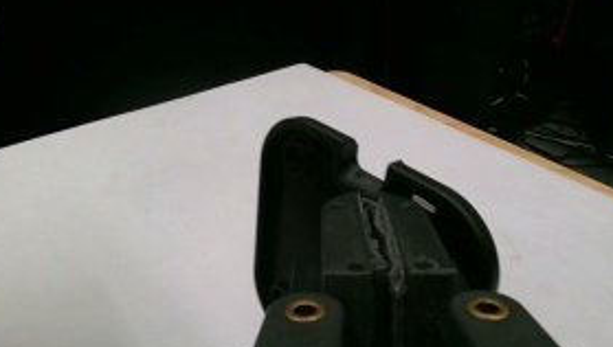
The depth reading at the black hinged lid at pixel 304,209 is 13 cm.
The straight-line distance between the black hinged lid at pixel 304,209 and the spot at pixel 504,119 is 176 cm.
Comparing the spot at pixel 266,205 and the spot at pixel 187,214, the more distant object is the spot at pixel 187,214.
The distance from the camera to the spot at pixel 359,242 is 8 cm.
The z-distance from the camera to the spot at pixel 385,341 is 8 cm.
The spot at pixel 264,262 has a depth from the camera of 15 cm.
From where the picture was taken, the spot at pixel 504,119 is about 172 cm away.
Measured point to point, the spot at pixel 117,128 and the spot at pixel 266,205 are 36 cm apart.
